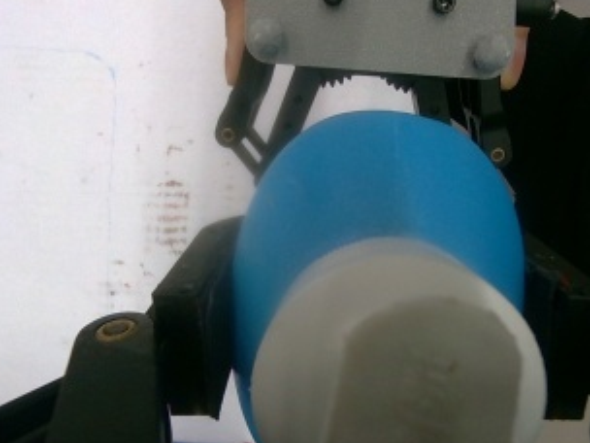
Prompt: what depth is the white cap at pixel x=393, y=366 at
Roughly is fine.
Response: About 2 inches

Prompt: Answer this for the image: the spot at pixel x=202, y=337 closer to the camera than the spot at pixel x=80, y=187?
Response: Yep

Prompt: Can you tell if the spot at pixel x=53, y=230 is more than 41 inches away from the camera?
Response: Nope

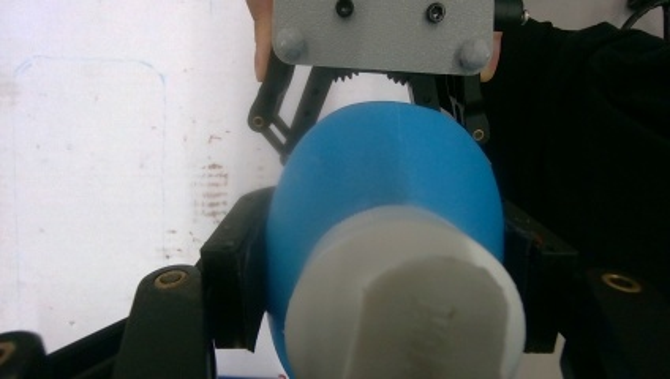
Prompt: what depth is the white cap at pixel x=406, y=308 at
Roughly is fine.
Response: About 2 inches

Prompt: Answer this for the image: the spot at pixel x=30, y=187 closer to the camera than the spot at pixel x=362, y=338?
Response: Nope

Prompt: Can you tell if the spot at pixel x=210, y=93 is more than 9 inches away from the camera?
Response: Yep

